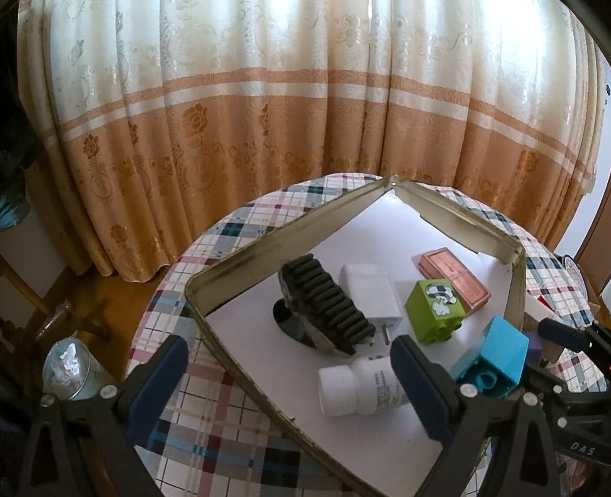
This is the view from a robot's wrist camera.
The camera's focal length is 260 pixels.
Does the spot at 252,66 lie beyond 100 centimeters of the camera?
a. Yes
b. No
b.
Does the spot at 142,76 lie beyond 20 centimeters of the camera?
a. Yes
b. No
a.
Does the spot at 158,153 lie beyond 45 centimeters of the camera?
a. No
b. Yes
b.
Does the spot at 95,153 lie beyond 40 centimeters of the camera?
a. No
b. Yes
b.
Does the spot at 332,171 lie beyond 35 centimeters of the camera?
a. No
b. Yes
b.
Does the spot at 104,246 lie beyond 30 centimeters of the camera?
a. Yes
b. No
a.
